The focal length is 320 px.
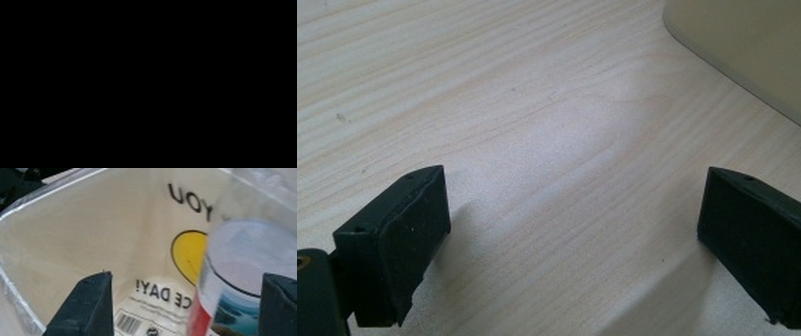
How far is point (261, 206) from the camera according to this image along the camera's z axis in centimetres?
14.2

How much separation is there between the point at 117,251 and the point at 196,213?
7.3cm

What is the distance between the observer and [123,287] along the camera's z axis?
0.308 m

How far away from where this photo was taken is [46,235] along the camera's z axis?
0.209m

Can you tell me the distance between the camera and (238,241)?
6.17 inches

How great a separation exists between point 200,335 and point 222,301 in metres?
0.048

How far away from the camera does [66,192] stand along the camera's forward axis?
0.206 meters

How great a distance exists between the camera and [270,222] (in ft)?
0.472

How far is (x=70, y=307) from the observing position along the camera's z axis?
3.09 inches

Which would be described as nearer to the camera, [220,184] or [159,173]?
[220,184]

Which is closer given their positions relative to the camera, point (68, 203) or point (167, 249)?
point (68, 203)

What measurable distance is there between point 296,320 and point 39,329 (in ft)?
0.332

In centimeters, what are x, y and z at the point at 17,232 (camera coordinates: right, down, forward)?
(-7.7, -1.1, 19.0)

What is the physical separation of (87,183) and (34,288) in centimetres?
7.9

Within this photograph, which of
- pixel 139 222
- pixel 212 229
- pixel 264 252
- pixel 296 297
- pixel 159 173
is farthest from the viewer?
pixel 139 222

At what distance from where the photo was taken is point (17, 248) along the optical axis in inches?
7.51

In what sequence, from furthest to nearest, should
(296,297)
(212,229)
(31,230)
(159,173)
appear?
(159,173) > (31,230) > (212,229) > (296,297)

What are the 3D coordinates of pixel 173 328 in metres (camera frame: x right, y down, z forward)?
(0.023, 0.071, 0.287)

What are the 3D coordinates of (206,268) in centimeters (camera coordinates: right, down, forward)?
(3.4, 1.0, 18.3)

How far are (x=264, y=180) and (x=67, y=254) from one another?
147 mm

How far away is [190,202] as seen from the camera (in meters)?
0.256

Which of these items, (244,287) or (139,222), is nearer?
(244,287)

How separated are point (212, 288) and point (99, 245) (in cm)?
10.8
